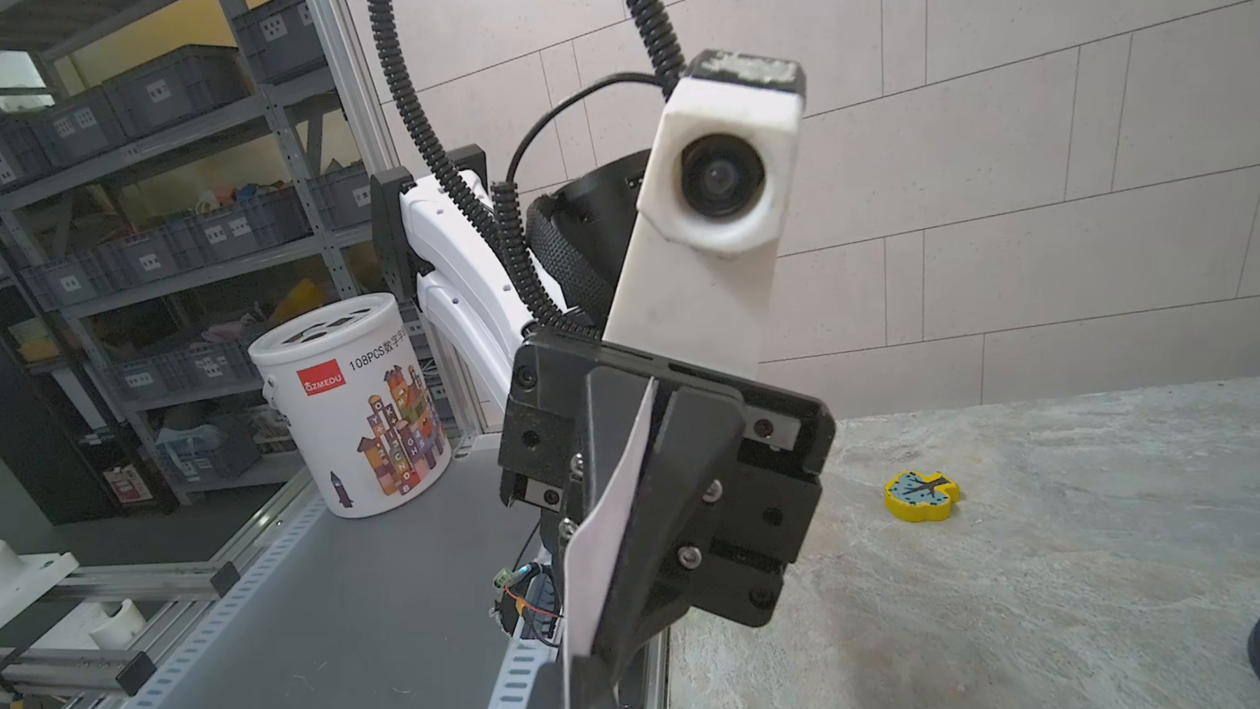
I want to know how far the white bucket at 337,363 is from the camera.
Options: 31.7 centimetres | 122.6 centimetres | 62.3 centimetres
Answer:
62.3 centimetres
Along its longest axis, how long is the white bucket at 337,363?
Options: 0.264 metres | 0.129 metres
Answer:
0.264 metres
